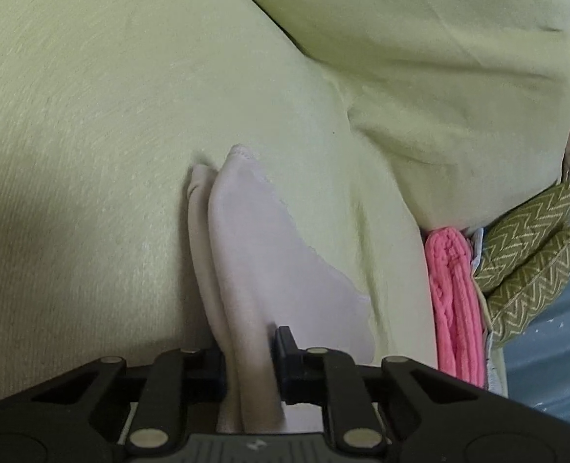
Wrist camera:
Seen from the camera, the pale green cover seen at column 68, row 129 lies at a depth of 13 cm.
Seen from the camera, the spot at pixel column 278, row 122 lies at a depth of 32 cm.
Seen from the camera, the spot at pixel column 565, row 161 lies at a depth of 71 cm.
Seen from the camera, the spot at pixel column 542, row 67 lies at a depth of 43 cm.
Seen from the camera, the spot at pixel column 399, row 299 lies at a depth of 54 cm.
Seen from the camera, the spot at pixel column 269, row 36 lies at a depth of 38 cm.
